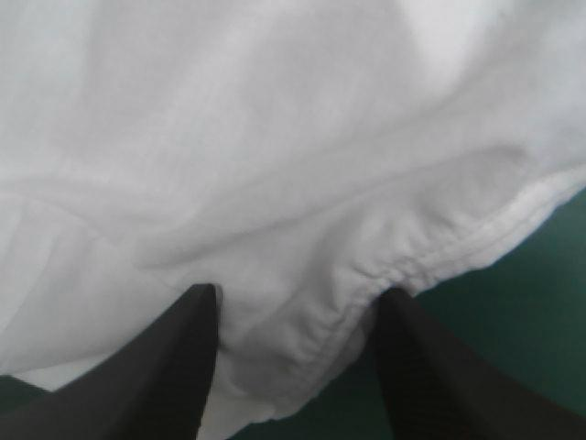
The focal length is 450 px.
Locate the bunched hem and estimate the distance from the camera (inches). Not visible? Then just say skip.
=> (402, 266), 4.2 in
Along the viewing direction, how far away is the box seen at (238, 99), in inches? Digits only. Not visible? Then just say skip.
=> skip
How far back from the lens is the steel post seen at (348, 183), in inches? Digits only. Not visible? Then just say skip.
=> skip
